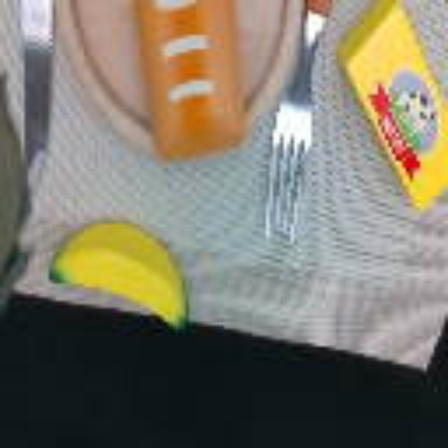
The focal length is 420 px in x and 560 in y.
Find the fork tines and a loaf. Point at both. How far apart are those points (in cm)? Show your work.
Fork tines: pixel (285, 180), depth ≈ 25.7 cm
Loaf: pixel (183, 68), depth ≈ 20.1 cm
Offset across the image ≈ 6.6 cm
Depth offset = 25.7 - 20.1 = 5.6 cm
Distance = √(offset across the image² + depth offset²) = √(6.6² + 5.6²) = 8.7 cm
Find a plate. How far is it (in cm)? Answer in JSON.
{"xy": [110, 103], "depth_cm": 23.5}
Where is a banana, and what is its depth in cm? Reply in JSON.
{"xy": [124, 271], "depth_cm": 25.6}
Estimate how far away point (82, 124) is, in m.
0.246
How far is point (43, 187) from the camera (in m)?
0.255
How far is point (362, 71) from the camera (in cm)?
22.2
